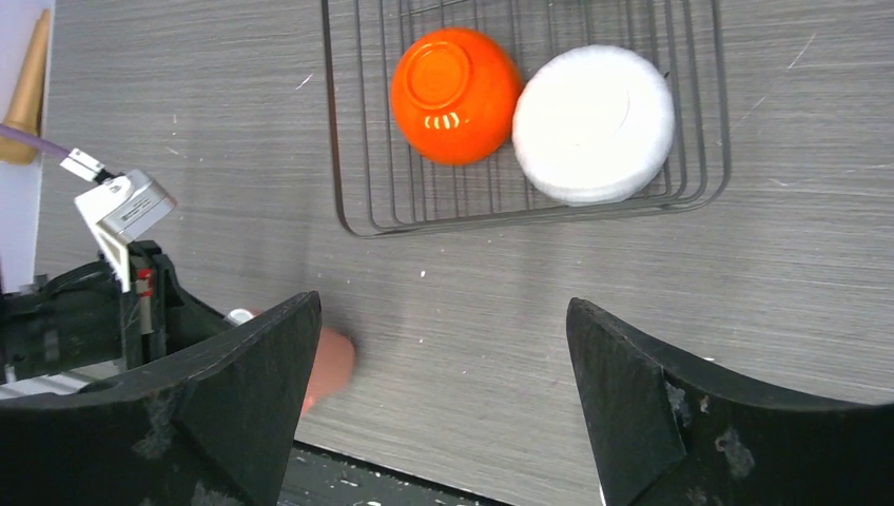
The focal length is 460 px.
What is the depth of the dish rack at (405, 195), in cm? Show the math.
Real span: about 35.3 cm
Opposite edges: (330, 120), (725, 92)
Apparent span = sqrt((725 - 330)^2 + (120 - 92)^2) = 396 px
Distance from the camera = focal length * real span / apparent span = 460 * 35.3 / 396 = 41.0 cm
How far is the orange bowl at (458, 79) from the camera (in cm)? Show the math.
Real span: about 10.3 cm
Opposite edges: (437, 161), (471, 29)
Apparent span = sqrt((471 - 437)^2 + (161 - 29)^2) = 136 px
Distance from the camera = focal length * real span / apparent span = 460 * 10.3 / 136 = 34.8 cm
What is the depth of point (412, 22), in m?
0.43
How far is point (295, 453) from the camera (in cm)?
47.3
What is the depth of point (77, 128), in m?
0.60
